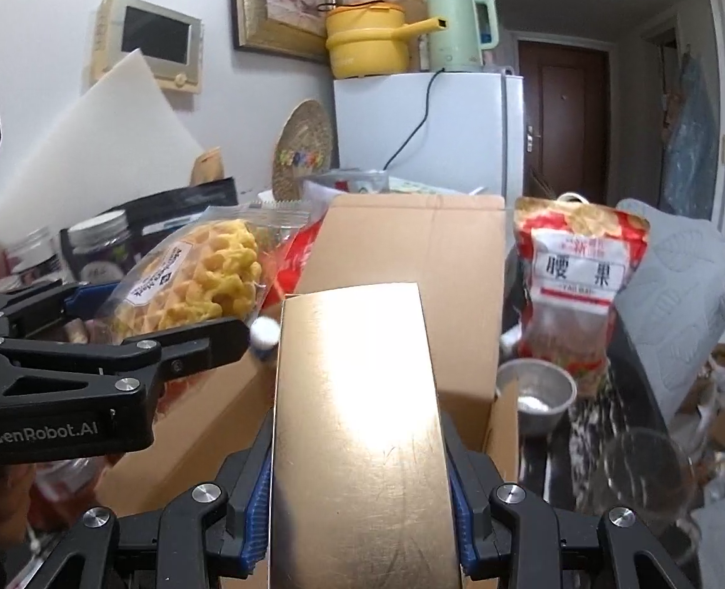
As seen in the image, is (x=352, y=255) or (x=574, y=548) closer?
(x=574, y=548)

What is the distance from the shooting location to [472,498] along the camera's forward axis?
73 millimetres

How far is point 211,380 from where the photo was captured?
0.325 m

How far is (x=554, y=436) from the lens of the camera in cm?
37.1

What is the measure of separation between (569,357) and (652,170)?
2910 millimetres

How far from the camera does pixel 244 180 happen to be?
775 millimetres

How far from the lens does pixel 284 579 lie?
68 mm

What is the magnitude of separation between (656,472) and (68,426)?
0.351 meters

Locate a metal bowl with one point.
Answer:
(535, 396)

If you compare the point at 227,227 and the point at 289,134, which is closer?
the point at 227,227

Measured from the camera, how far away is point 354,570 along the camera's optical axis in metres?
0.069

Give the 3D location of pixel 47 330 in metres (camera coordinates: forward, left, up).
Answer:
(0.136, 0.148, -0.015)

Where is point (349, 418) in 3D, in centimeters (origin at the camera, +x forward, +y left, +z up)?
(9.2, 0.3, -3.1)

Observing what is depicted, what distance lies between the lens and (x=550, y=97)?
2934 mm

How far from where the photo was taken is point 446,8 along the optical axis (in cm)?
76.6

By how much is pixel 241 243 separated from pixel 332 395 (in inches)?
3.60

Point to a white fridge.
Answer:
(430, 134)

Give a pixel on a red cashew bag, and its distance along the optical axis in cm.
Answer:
(575, 277), 38.7 cm

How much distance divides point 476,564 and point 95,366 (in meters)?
0.117

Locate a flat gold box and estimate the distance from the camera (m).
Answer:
[359, 453], 0.086 m

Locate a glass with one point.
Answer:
[640,471]

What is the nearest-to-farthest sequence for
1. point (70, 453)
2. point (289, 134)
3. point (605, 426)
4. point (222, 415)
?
point (70, 453)
point (222, 415)
point (605, 426)
point (289, 134)
